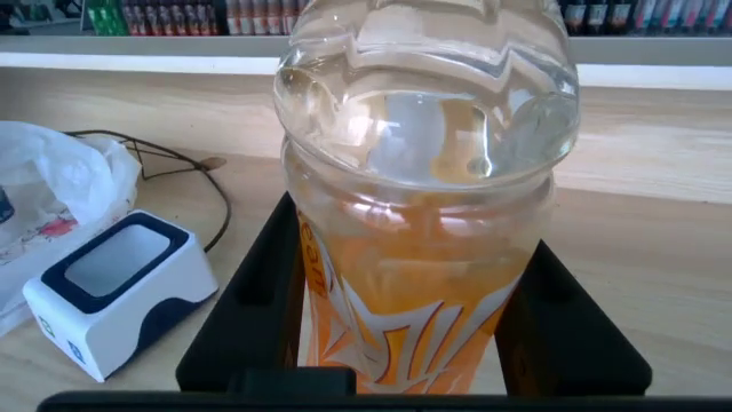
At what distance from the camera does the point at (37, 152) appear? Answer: 17.6 inches, roughly.
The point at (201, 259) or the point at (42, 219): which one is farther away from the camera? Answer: The point at (42, 219).
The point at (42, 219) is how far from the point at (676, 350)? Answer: About 25.9 inches.
